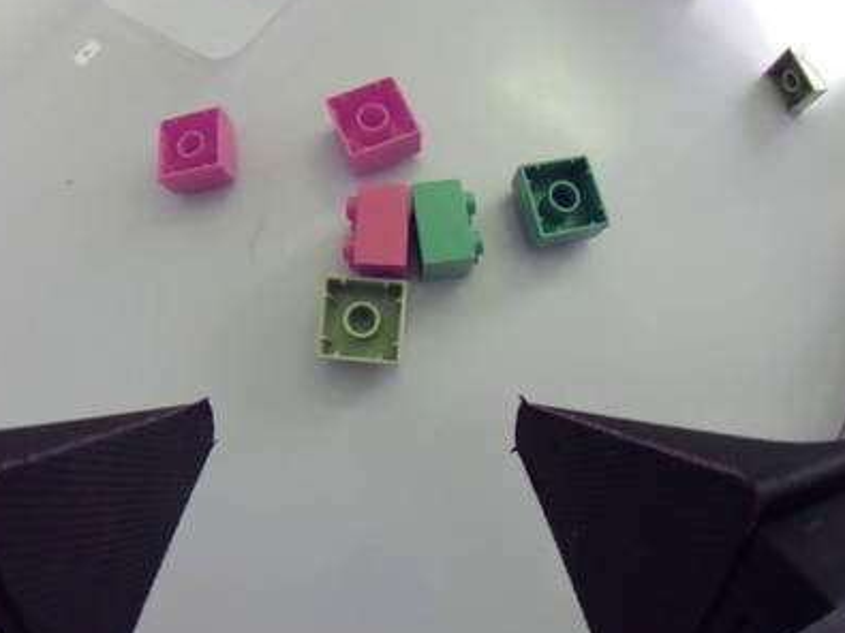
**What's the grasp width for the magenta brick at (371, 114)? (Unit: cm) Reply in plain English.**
The width of the magenta brick at (371, 114) is 3.1cm.

